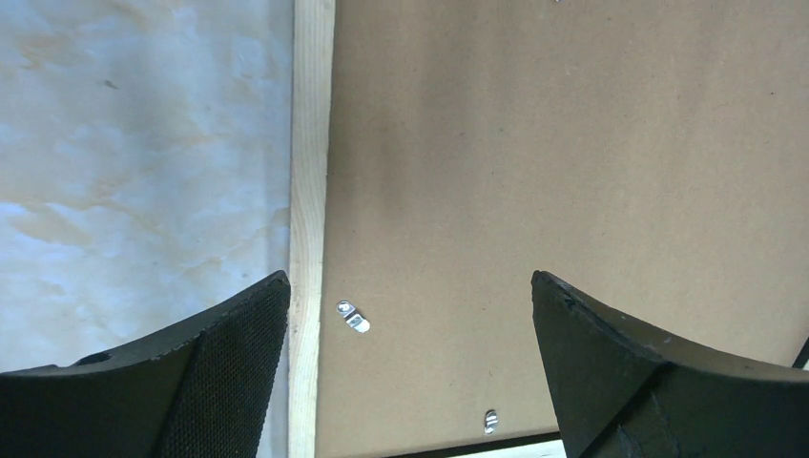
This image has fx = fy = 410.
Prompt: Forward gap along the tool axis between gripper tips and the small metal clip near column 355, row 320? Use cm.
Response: Estimated 3.0 centimetres.

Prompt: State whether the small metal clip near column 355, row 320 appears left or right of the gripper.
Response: Pretty sure it's left.

